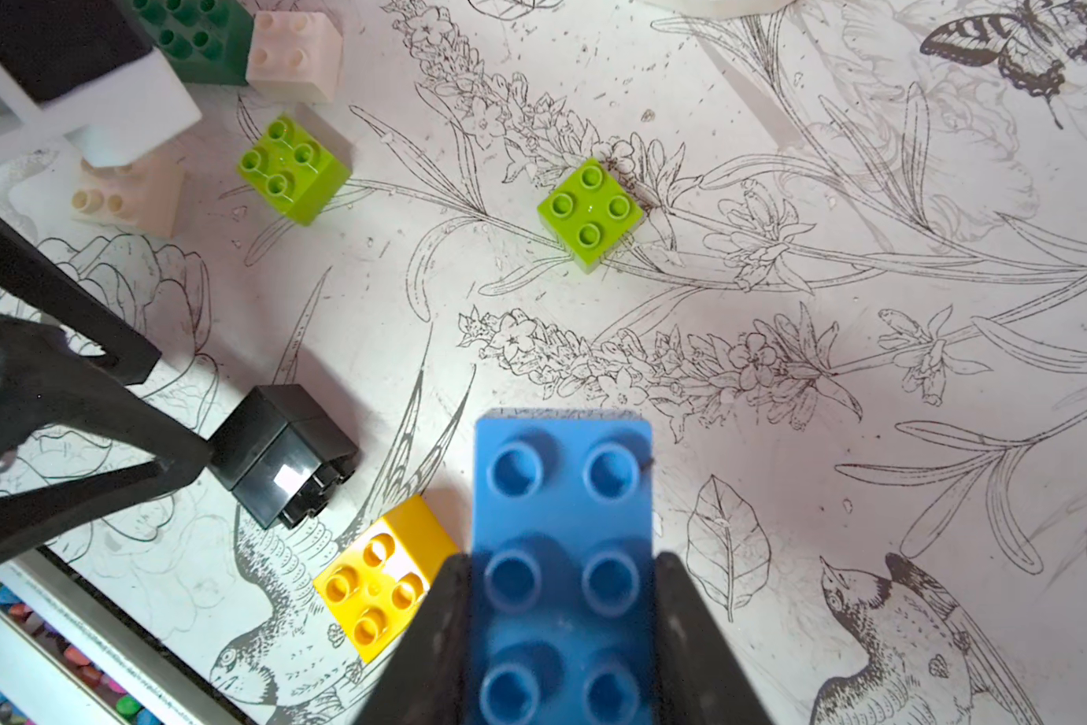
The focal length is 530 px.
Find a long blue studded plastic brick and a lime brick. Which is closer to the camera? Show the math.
Long blue studded plastic brick: at (560, 665), depth ≈ 8.3 cm
Lime brick: at (286, 167), depth ≈ 22.6 cm
Comparison: 8.3 < 22.6
Closer: long blue studded plastic brick
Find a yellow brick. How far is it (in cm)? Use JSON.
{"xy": [376, 580], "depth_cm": 18.2}
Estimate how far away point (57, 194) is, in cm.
25.1
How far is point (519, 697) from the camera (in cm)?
8.2
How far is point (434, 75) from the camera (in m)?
0.250
